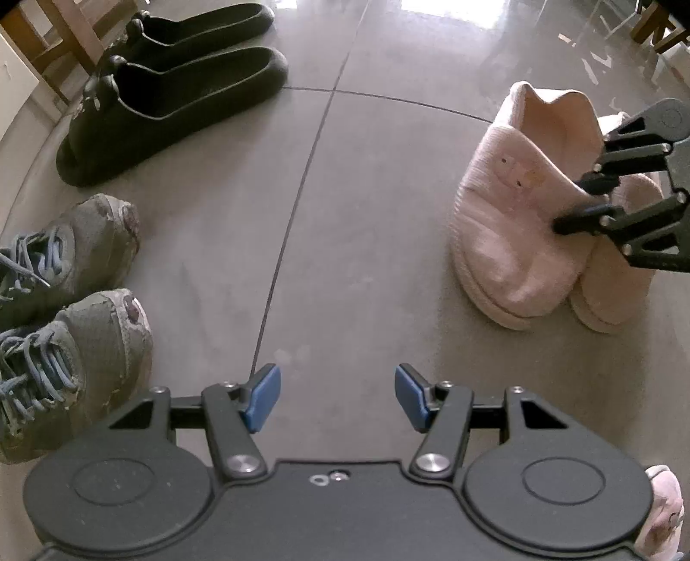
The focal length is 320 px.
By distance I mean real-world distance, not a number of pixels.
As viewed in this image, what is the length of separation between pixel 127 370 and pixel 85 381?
3.8 centimetres

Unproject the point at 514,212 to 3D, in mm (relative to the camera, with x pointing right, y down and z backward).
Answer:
(117, -57, -189)

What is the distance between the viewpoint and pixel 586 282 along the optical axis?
7.57 inches

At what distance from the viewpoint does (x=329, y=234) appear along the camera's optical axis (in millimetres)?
218

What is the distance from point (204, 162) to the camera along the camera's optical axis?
9.29 inches

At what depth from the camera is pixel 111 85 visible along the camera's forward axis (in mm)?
174

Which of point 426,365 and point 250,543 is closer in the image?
point 250,543

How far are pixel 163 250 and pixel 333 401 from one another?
16.9cm

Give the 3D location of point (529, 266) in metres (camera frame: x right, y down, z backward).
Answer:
(0.128, -0.021, -0.191)

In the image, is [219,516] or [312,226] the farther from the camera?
[312,226]

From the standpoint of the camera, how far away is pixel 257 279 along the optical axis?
212 millimetres

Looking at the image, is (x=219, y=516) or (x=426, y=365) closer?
(x=219, y=516)

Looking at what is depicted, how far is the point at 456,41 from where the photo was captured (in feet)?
0.89

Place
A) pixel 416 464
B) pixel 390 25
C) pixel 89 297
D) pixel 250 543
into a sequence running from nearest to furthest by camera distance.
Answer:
pixel 250 543 < pixel 416 464 < pixel 89 297 < pixel 390 25

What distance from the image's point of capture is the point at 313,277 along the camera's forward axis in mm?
212

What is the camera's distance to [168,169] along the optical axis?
0.24m

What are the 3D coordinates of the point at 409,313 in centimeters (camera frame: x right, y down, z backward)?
(4.5, 1.1, -20.5)

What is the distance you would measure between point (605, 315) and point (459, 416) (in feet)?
0.67

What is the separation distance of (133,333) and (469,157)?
0.918 feet

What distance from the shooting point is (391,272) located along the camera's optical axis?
0.21m

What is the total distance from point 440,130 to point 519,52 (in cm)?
22.4

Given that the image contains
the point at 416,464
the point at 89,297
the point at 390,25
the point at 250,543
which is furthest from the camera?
the point at 390,25

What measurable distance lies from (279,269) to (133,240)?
114 mm
